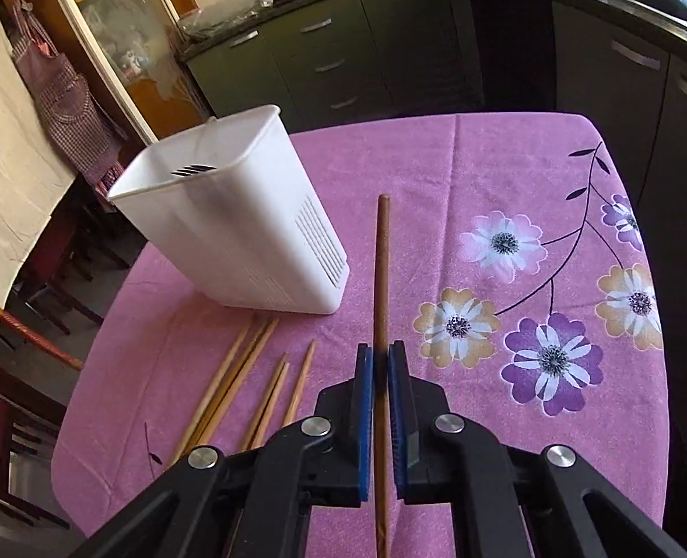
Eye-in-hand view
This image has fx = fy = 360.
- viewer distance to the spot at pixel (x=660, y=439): 143 millimetres
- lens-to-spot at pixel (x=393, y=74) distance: 1560 millimetres
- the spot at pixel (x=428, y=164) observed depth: 362 millimetres
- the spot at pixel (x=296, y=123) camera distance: 1755 millimetres
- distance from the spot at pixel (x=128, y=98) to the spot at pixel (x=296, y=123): 946 millimetres
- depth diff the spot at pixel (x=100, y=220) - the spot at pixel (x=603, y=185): 1697 millimetres
